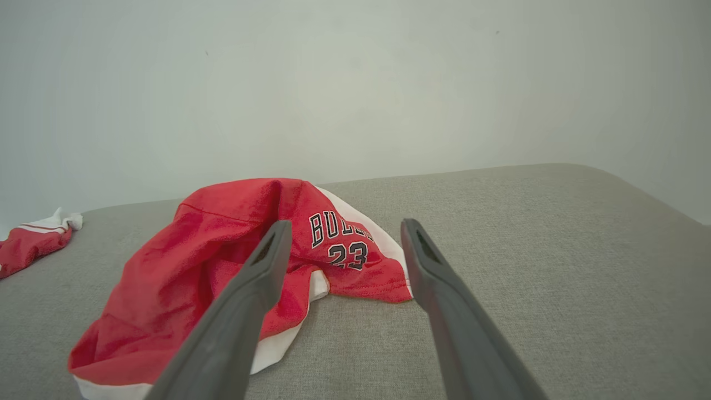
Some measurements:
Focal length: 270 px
Q: Find which of the spot at pixel (476, 309) and the spot at pixel (655, 242) lies farther from the camera.
A: spot at pixel (655, 242)
Q: Determine whether the spot at pixel (465, 303) is positioned farther from the camera than the shorts located at (194, 277). Write 1 for yes and 0 for no.
A: 0
Q: What's the distance to the spot at pixel (71, 256) from the camera position (centimeters)? Leave out the unit.
A: 35.8
Q: Can you see whether the spot at pixel (310, 109) or the spot at pixel (610, 310) is farther from the camera?
A: spot at pixel (310, 109)
Q: The spot at pixel (140, 337) is how far from the camera (centimeters)? Leave out the unit.
A: 19.1
